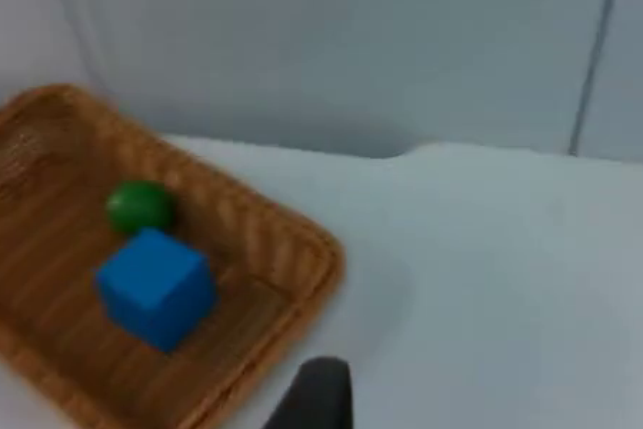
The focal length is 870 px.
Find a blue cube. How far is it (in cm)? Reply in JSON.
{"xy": [155, 288], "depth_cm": 54.3}
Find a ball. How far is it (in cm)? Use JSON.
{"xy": [140, 205], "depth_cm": 61.2}
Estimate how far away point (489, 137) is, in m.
0.72
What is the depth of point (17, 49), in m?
0.69
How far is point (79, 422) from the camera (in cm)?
49.0
